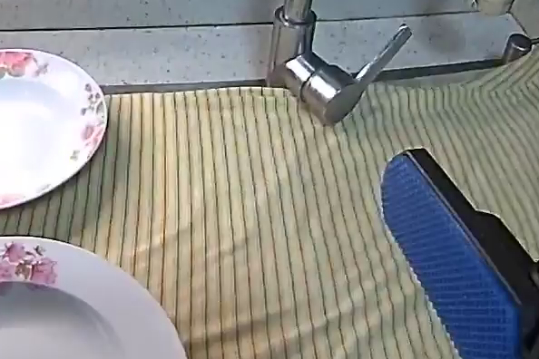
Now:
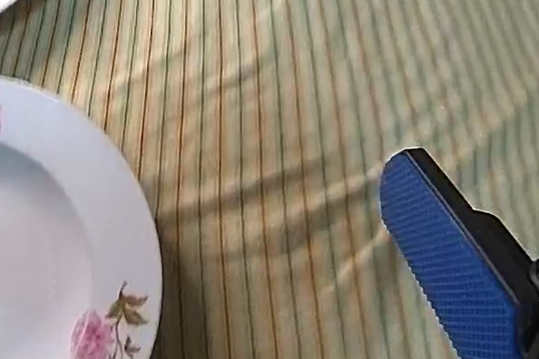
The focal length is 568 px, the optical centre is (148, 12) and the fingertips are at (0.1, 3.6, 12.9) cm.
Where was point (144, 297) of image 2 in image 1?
out of view
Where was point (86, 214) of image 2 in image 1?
[126, 340]
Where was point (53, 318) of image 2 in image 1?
out of view
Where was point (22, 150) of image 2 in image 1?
[73, 293]
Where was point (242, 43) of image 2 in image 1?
[234, 223]
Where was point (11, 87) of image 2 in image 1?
[63, 247]
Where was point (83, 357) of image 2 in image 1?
out of view
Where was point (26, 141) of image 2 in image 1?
[76, 287]
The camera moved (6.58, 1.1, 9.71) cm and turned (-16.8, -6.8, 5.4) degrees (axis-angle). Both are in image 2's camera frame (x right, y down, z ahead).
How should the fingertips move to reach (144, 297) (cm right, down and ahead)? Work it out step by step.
In image 1: out of view, so can't triangulate
Estimated depth ≈ 19.8 cm
Right of the camera ≈ -0.2 cm
Down from the camera ≈ 10.9 cm
Offset = (right, down, depth) − fingertips = (-0.2, 10.9, 19.8) − (0.1, 3.6, 12.9) = (-0.3, 7.3, 6.9) cm
Between the fingers? no
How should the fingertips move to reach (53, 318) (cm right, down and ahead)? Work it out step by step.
In image 1: out of view, so can't triangulate
Estimated depth ≈ 21.5 cm
Right of the camera ≈ -4.1 cm
Down from the camera ≈ 13.1 cm
Offset = (right, down, depth) − fingertips = (-4.1, 13.1, 21.5) − (0.1, 3.6, 12.9) = (-4.2, 9.5, 8.6) cm
Between the fingers? no
